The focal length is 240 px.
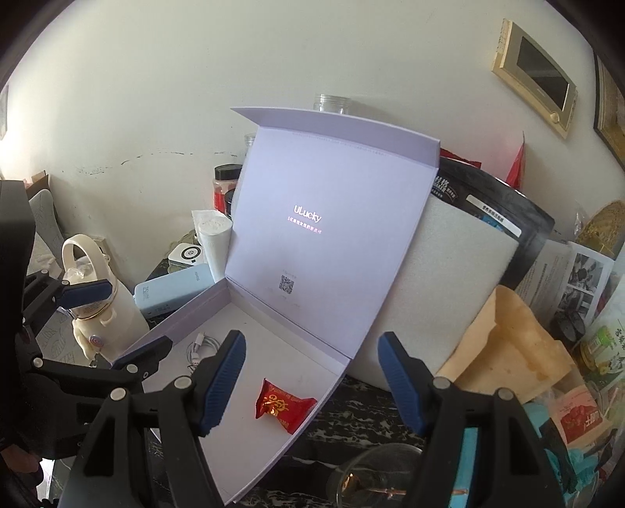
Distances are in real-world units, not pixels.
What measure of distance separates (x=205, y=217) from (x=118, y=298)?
183 millimetres

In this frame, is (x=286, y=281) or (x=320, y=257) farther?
(x=286, y=281)

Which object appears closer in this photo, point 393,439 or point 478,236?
point 478,236

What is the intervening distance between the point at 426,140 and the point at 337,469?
0.305 meters

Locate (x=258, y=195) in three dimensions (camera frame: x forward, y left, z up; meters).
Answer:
(0.284, 0.065, 0.093)

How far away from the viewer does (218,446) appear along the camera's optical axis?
21.3cm

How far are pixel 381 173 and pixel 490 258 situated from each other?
132 mm

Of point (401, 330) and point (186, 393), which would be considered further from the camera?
point (401, 330)

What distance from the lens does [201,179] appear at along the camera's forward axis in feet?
1.497

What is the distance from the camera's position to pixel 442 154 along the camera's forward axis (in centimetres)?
31.5

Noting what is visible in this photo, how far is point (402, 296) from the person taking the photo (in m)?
0.228

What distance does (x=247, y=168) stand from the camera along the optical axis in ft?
0.938

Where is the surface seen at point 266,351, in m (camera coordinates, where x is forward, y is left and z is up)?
(0.322, 0.062, -0.115)

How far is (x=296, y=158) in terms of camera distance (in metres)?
0.247

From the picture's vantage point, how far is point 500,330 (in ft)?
0.580

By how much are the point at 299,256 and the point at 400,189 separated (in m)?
0.132

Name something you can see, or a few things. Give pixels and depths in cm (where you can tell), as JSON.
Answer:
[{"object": "brown paper bag", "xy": [508, 343], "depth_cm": 17.0}, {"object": "cable", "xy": [202, 348]}, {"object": "candy packet", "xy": [283, 405], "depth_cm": 23.9}]

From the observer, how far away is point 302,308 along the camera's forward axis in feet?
0.937
